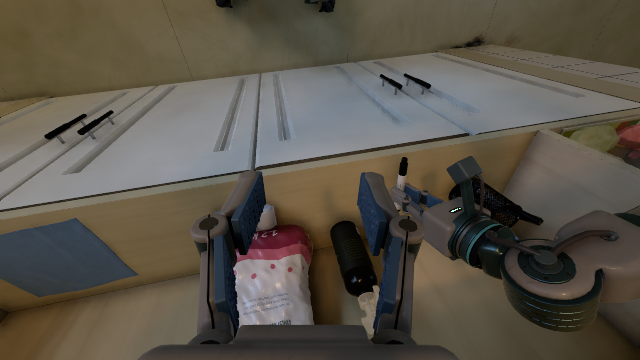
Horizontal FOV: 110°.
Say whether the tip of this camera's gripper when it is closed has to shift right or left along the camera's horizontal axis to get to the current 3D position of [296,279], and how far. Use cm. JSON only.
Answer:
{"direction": "left", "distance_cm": 3.6}

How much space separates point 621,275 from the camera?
0.620 ft

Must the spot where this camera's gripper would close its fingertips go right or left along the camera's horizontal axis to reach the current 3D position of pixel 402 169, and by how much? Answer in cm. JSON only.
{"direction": "right", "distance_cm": 14.6}

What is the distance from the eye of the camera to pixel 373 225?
0.112 m

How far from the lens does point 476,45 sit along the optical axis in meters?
1.180

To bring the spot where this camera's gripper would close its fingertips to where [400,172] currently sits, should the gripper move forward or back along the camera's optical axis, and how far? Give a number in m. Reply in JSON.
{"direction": "forward", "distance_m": 0.260}

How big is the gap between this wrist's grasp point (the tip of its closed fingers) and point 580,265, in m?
0.248

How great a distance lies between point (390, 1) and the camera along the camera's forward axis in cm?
99.8

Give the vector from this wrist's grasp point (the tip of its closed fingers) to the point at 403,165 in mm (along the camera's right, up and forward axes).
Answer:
(146, 35, 249)

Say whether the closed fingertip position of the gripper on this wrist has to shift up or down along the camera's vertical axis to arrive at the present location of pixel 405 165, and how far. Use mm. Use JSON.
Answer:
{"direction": "up", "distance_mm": 35}

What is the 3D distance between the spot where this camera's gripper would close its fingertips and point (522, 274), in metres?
0.224

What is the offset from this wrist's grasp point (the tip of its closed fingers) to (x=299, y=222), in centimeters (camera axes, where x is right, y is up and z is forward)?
(-3.9, -8.0, 35.2)

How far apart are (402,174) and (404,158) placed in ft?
0.096

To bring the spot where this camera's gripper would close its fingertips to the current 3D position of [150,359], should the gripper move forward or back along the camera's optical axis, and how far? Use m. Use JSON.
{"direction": "back", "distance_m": 0.090}

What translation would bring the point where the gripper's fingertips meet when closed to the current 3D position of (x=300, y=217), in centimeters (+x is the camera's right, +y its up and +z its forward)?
(-3.6, -6.8, 34.4)

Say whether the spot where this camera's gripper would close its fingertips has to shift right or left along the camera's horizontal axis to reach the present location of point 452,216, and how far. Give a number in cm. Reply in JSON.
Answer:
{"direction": "right", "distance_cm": 18.0}

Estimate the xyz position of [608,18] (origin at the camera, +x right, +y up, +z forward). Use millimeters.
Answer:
(1550, 867, 1227)

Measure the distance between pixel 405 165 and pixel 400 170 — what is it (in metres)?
0.014

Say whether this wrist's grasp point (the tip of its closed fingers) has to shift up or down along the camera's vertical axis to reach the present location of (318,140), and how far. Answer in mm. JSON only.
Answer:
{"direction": "up", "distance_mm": 95}
